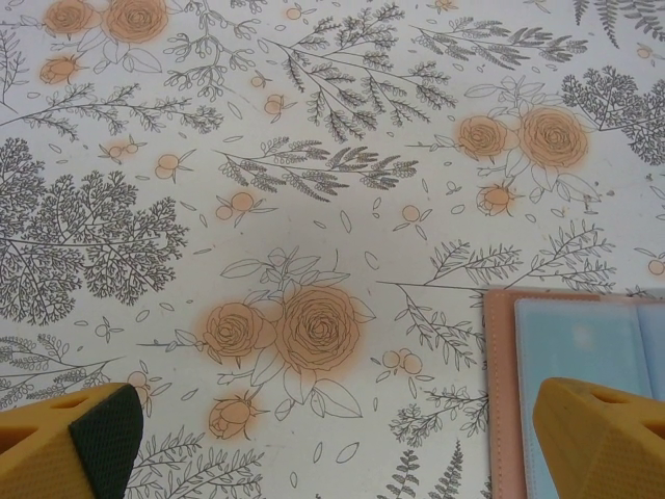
Projected onto the approach axis, the distance from the fingertips to the floral table cloth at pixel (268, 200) comes to 5 inches.
